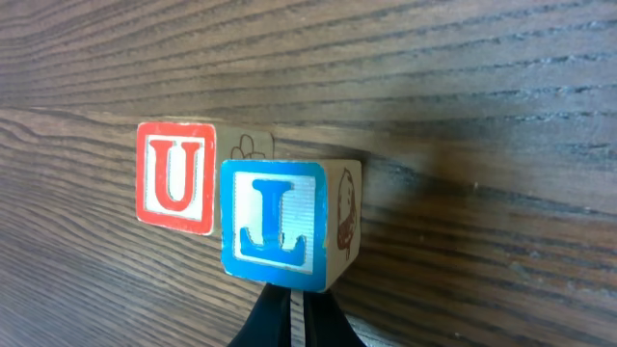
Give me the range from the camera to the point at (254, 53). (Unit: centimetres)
11.2 cm
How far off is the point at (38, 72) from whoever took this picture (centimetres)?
16.8 cm
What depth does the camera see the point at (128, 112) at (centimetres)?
14.0 cm
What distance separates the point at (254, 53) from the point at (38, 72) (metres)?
0.139 m
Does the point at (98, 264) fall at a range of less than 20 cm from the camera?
Yes
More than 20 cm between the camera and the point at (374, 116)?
No
